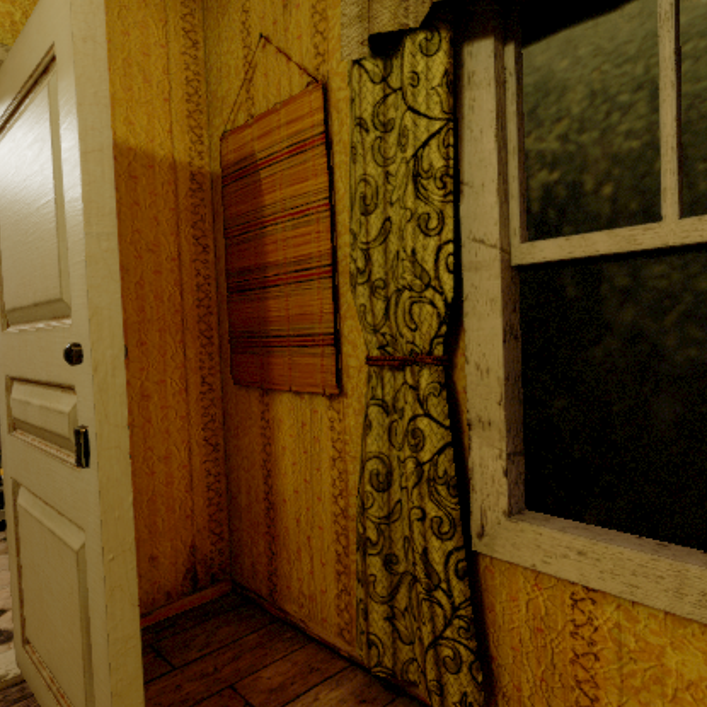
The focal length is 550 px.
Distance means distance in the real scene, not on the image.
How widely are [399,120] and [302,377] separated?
1014mm

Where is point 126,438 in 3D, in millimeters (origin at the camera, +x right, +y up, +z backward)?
(-540, -205, -1381)

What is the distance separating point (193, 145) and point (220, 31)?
51 centimetres

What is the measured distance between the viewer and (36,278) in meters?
1.66

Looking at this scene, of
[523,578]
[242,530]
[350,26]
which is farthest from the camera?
[242,530]

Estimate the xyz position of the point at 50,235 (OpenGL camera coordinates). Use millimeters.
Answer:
(-794, 313, -1530)

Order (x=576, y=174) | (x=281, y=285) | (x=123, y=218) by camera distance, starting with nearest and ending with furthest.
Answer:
(x=576, y=174) < (x=281, y=285) < (x=123, y=218)

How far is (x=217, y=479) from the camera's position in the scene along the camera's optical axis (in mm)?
2681

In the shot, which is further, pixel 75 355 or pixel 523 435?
pixel 523 435

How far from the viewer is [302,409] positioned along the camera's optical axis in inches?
86.8

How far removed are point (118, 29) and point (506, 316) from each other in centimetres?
208

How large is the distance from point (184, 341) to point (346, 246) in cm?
103

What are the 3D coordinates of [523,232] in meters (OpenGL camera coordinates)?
(0.48, 0.34, -1.48)

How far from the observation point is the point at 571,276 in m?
1.40

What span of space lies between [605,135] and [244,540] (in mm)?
2241

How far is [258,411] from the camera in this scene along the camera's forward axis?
2.46 m

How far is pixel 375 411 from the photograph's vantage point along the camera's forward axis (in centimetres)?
172

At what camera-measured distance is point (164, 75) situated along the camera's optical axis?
2506mm

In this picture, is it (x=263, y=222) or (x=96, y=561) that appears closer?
(x=96, y=561)

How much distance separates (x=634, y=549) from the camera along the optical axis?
1.23m

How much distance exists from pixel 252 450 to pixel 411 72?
170cm

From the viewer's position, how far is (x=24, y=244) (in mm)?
1741
